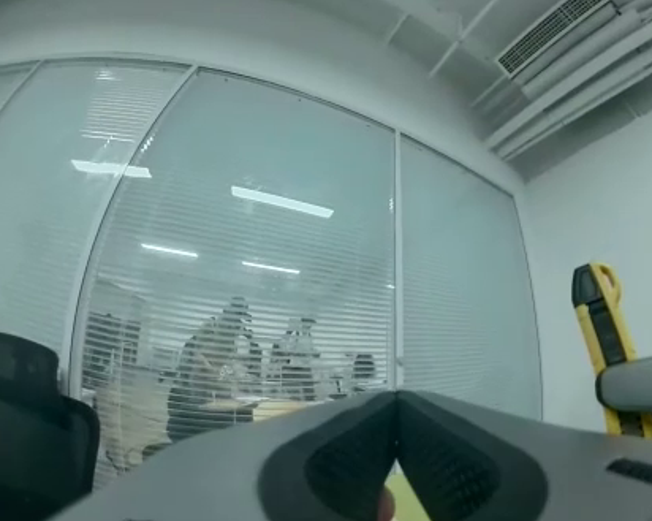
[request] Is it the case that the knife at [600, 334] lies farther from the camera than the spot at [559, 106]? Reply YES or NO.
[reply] NO.
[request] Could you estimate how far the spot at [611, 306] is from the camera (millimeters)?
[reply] 73
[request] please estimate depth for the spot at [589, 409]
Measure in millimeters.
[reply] 641
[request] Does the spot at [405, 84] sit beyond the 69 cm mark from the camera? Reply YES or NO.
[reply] YES.
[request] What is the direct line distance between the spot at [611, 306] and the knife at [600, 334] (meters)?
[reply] 0.019
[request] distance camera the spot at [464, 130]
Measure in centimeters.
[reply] 145.6
